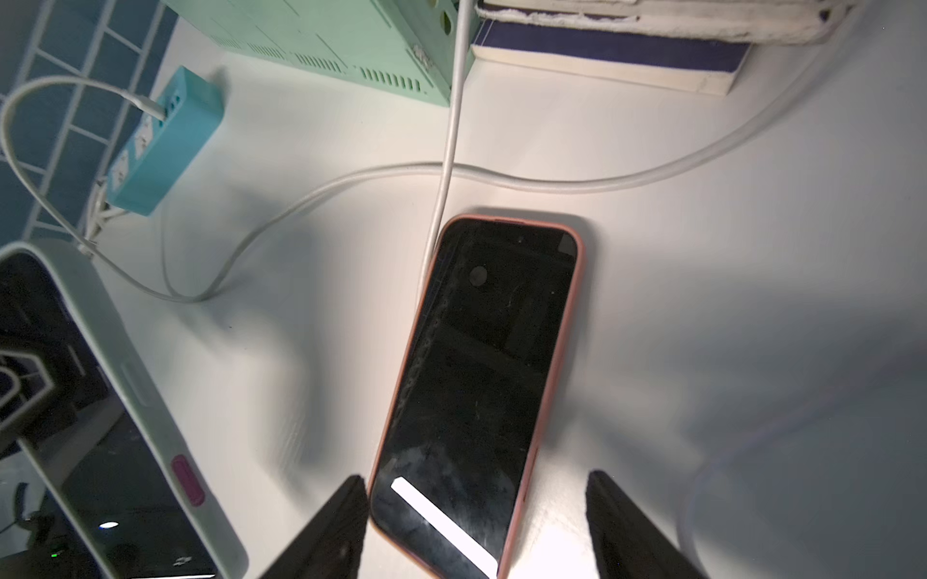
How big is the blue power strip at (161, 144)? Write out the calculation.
Actual size ≈ 15.4 cm
Edge pixels: (115, 205), (209, 83)
Size in pixels = √((209 − 115)² + (205 − 83)²) = 154 px
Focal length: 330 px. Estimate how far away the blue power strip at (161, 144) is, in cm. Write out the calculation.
Distance from the camera = focal length × actual size ÷ size in pixels = 330 × 15.4 ÷ 154 = 33.0 cm
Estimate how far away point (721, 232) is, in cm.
12.4
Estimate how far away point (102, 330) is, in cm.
11.9
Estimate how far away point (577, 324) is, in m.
0.14
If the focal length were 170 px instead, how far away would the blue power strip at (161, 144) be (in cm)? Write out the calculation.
Distance from the camera = focal length × actual size ÷ size in pixels = 170 × 15.4 ÷ 154 = 17.0 cm
